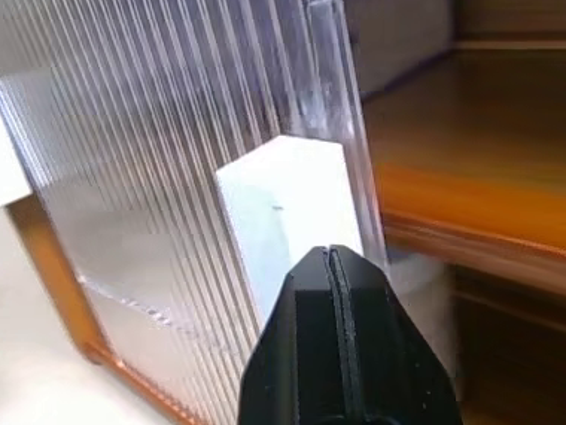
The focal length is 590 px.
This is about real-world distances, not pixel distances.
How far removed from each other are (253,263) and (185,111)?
0.048 m

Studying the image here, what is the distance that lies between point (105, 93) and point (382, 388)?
0.438 ft

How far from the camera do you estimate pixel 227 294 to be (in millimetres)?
177

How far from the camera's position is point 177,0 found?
14.3 cm

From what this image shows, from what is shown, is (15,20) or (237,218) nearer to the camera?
(237,218)

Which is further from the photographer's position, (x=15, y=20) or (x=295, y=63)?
(x=15, y=20)

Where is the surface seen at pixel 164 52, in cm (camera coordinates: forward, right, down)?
(15.0, -3.0, -4.0)

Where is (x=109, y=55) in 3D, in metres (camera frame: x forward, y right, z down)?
(0.161, -0.047, -0.043)

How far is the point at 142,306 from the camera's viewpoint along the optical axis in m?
0.241

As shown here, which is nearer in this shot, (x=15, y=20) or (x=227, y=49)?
(x=227, y=49)

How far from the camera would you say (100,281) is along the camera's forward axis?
10.56 inches

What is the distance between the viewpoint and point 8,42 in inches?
8.08

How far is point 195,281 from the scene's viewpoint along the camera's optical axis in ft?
0.617

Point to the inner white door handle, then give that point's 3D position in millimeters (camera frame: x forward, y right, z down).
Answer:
(289, 212), at (110, 1, 0)

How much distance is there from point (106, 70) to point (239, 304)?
0.254 feet

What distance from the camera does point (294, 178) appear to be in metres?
0.109

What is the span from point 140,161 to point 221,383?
0.287 ft

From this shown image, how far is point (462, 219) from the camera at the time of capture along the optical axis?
0.156 m
